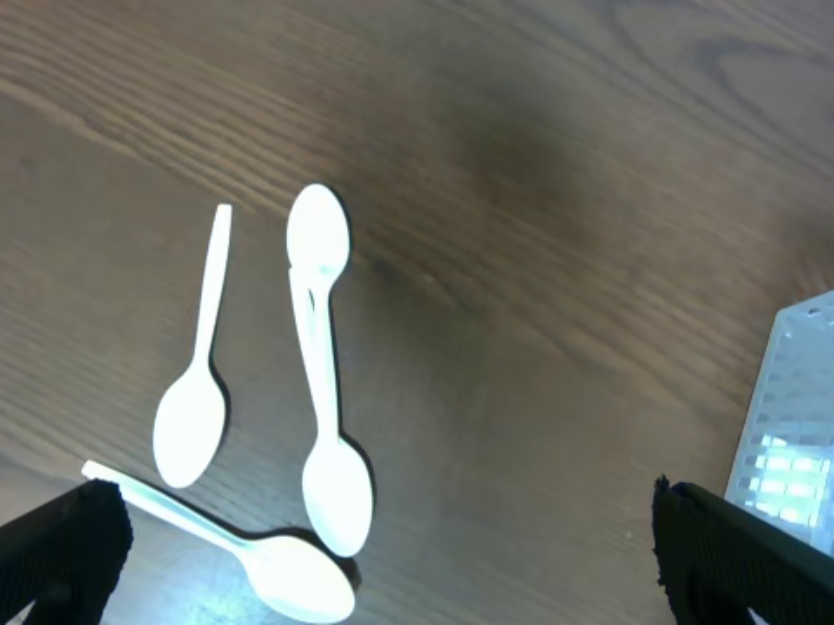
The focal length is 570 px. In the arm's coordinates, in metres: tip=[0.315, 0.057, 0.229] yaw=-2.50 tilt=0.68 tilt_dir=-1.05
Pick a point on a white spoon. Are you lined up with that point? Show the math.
White spoon: at (190, 424)
Where the gripper would land if lowered straight down: (343, 460)
Error right in the picture ≈ -0.089 m
Error up in the picture ≈ 0.020 m
Picture right, in the arm's axes = (cos(yaw), sin(yaw)) = (cos(-2.50), sin(-2.50)) = (-0.801, -0.598)
Picture up, in the arm's axes = (-sin(yaw), cos(yaw)) = (0.598, -0.801)
Move = error right × picture right + error up × picture up = -0.089 × (-0.801, -0.598) + 0.020 × (0.598, -0.801) = (0.083, 0.037) m
Goal = tip + move = (0.315, 0.057) + (0.083, 0.037) = (0.398, 0.094) m
Length of the move = √(0.083² + 0.037²) = 0.091 m
Lined up (within 0.02 m)? 0.091 ≥ 0.02, so no
